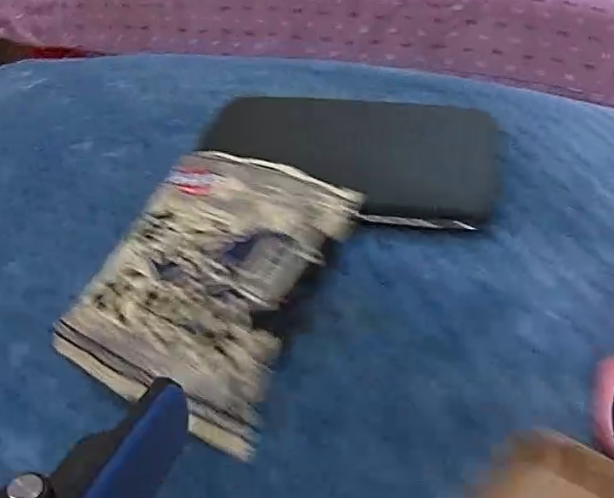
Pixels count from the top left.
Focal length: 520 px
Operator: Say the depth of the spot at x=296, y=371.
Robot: roughly 18.0 cm
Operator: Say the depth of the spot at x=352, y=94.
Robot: roughly 29.5 cm
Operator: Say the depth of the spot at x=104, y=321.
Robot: roughly 18.8 cm
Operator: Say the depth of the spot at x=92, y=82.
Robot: roughly 36.6 cm
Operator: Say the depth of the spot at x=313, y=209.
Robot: roughly 20.2 cm
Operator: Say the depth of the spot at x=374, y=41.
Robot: roughly 81.7 cm
